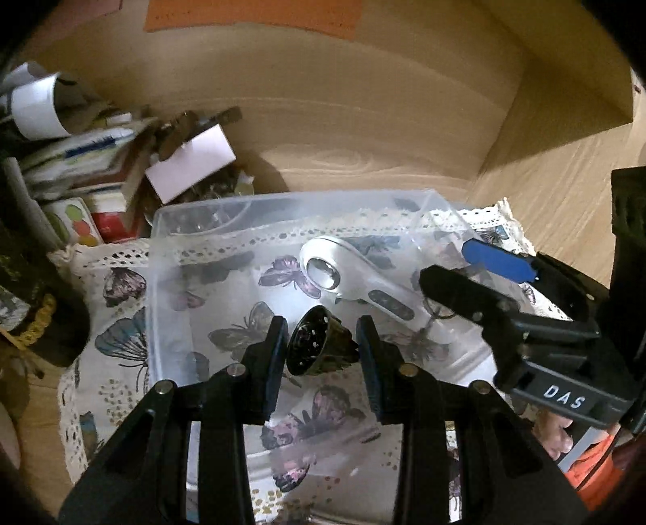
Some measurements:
### Can you tell how far point <312, 388> is from the camera (mm)? Leave out the unit.
155

### depth of point <388, 110>
Use mm. Leave out the unit.
254

### Checking: how far is point <428, 122> from my camera right now (mm)? Leave out the unit.
281

### Let me know the depth of point <493, 120>. Use mm. Leave out the unit.
296

### How much distance separates the camera from point <171, 299> (mm)? Leave out the unit.
126

